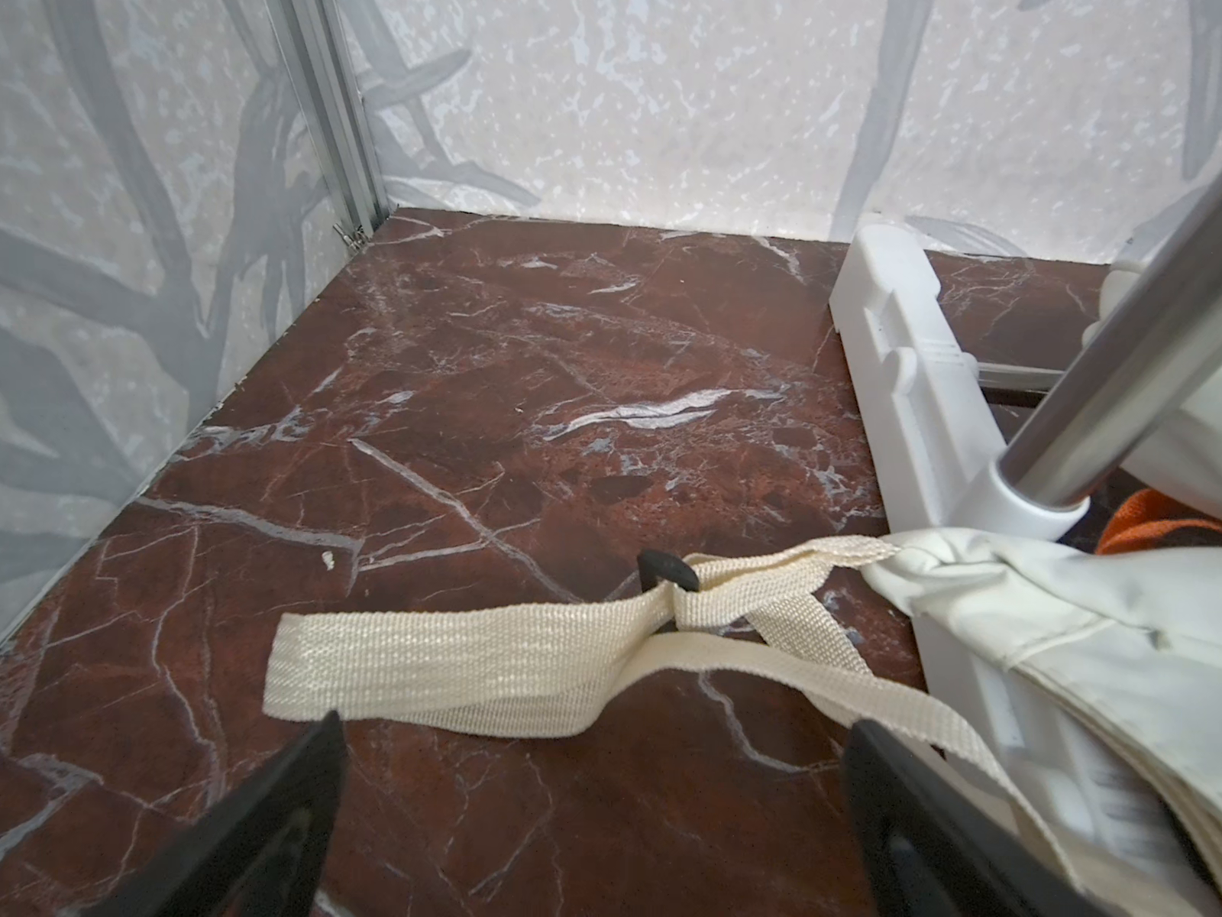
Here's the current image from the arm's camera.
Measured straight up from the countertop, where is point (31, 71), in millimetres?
116
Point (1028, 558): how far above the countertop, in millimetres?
61
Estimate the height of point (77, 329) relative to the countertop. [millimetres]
29
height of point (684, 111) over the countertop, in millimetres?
60
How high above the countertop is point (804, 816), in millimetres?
0
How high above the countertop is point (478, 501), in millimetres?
0
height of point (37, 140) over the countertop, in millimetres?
95
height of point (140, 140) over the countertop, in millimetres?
81
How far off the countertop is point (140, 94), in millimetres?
97
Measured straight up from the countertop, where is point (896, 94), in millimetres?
75
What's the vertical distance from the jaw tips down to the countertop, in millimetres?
71
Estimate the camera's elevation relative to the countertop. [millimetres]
176
